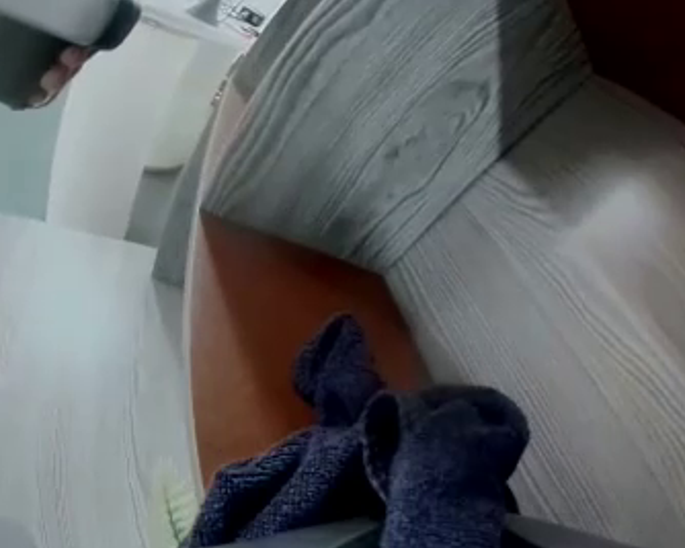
In this image, the depth of the spot at pixel (462, 544) is roughly 5.1 cm.
In camera coordinates, the dark blue cloth near (413, 471) has a depth of 7.1 cm.
Along the camera's viewing axis, the spot at pixel (458, 427) is 8.0 cm out.
